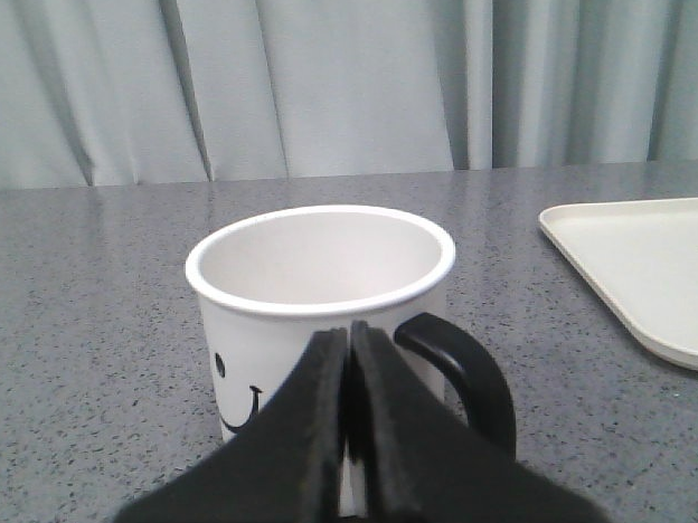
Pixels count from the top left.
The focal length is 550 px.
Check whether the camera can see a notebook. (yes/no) no
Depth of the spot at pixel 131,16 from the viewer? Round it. 55 centimetres
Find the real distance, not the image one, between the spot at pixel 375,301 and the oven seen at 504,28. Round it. not found
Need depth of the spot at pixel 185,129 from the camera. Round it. 60 centimetres
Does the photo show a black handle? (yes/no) yes
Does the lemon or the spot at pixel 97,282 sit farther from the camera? lemon not found
